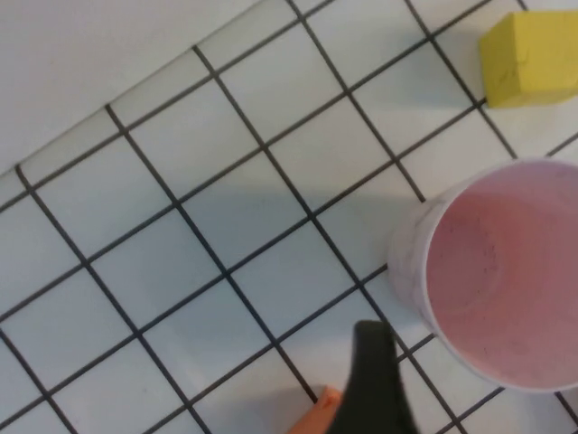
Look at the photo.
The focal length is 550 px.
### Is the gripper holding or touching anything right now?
It doesn't appear to be holding anything, though the blurry dark shape at the bottom, which may be a gripper finger, overlaps something orange in the view, so I can't tell whether they touch.

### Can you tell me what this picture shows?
A pale pink cup and a yellow block sit on a white surface marked with a grid of dark lines, with a blurry dark shape and a bit of something orange at the bottom and a plain pale area in the upper left corner.

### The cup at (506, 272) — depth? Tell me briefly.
264mm.

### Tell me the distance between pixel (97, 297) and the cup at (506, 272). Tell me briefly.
About 195mm.

